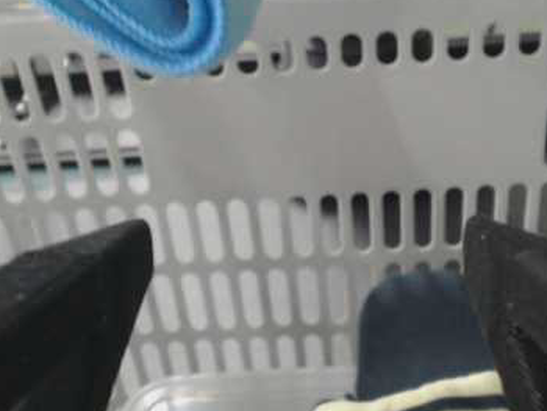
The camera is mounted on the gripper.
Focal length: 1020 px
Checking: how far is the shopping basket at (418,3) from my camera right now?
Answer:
37.2 centimetres
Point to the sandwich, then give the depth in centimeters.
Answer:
no sandwich in view
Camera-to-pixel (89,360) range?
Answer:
13.4 centimetres
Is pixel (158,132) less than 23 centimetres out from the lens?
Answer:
no
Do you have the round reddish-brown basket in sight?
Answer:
no
